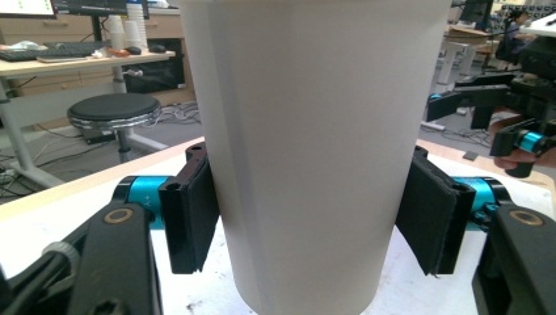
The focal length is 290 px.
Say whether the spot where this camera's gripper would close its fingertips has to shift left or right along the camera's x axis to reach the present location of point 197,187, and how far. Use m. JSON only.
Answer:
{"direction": "left", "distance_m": 0.032}

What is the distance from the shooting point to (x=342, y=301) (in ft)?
0.287

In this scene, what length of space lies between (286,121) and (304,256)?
0.128ft

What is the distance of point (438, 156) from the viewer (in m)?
0.538

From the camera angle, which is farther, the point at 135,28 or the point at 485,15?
the point at 485,15

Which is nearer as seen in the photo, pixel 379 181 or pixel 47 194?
pixel 379 181

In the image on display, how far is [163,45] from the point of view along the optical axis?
2.544 metres

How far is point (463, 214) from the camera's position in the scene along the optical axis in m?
0.069

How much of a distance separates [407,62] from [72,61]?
4.930 ft

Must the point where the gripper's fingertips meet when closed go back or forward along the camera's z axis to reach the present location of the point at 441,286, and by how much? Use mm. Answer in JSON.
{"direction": "forward", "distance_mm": 158}

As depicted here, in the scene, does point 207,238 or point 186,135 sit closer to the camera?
point 207,238

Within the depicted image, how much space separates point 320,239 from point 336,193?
0.015 meters

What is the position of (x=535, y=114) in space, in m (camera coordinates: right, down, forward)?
(0.242, -0.040, 0.266)

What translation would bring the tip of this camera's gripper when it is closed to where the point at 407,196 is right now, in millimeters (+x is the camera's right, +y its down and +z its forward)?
(31, 5, -24)

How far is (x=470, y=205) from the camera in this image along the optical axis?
6.9cm

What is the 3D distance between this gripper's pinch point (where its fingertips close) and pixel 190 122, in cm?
237.0

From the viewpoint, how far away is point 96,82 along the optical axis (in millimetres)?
1732

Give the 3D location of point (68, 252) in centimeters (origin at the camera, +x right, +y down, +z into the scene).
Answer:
(-4.7, 2.1, 6.3)

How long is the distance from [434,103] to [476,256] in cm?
17.3

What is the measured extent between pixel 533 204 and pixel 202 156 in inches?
19.62

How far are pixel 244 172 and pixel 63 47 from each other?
170.1cm

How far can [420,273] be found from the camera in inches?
11.16

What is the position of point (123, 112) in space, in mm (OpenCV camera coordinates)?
(-553, -162, 1016)

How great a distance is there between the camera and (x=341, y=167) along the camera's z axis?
0.066m

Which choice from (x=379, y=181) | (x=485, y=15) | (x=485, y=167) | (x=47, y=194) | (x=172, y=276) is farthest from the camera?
(x=485, y=15)

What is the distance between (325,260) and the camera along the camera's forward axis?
7.9 cm

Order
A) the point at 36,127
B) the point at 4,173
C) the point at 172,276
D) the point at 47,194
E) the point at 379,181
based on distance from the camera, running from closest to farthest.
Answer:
1. the point at 379,181
2. the point at 172,276
3. the point at 47,194
4. the point at 4,173
5. the point at 36,127
